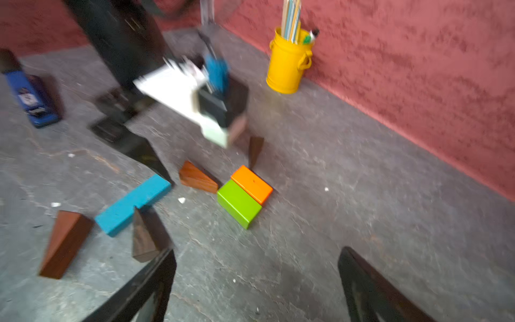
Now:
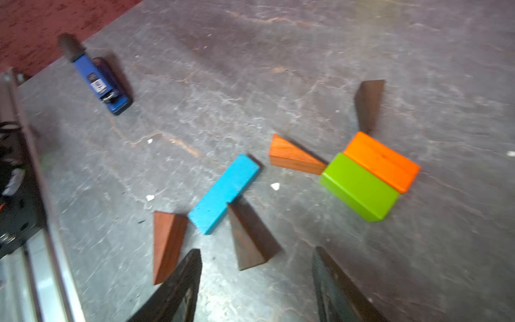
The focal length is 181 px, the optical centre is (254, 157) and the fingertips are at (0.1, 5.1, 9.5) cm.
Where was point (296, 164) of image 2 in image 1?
[200, 183]
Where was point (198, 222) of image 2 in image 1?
[104, 223]
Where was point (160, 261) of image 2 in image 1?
[49, 259]
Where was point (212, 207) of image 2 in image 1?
[120, 212]
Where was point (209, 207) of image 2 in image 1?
[117, 211]
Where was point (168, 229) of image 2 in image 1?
[70, 226]
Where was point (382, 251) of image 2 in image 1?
[248, 246]
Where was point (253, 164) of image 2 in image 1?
[165, 182]
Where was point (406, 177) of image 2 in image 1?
[264, 194]
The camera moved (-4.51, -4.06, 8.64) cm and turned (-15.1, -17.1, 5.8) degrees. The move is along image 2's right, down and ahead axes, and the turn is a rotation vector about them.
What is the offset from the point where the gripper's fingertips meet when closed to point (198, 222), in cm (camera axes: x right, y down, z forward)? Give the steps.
In image 1: (104, 223)
Lens distortion: small
Corrected for the turn = (104, 223) rotated by (15.1, 17.1, -5.8) degrees = (188, 175)
Parallax in y = 175 - 222 = -47 px
Pixels from centre = 175 - 157 = 18 px
Depth = (focal length * move down - pixels from centre * move ahead) / parallax = (181 * (-4.06) - 18 * 8.64) / (-47) = (-734.86 - 155.52) / (-47) = -890.38 / (-47) = 18.9 cm
Right of the camera ≈ -5.9 cm
Down from the camera ≈ 6.3 cm
Offset = (right, down, depth) - fingertips = (-5.9, 6.3, 18.9) - (0.1, 5.1, 9.5) = (-6.0, 1.2, 9.4) cm
Between the fingers? no
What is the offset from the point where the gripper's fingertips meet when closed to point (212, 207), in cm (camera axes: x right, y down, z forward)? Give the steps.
In image 1: (120, 212)
Lens distortion: small
Corrected for the turn = (120, 212) rotated by (15.1, 17.1, -5.8) degrees = (197, 167)
Parallax in y = 167 - 207 = -40 px
Pixels from centre = 167 - 157 = 10 px
Depth = (focal length * move down - pixels from centre * move ahead) / parallax = (181 * (-4.06) - 10 * 8.64) / (-40) = (-734.86 - 86.4) / (-40) = -821.26 / (-40) = 20.5 cm
Right of the camera ≈ -4.8 cm
Down from the camera ≈ 5.3 cm
Offset = (right, down, depth) - fingertips = (-4.8, 5.3, 20.5) - (0.1, 5.1, 9.5) = (-4.9, 0.2, 11.0) cm
Between the fingers? no
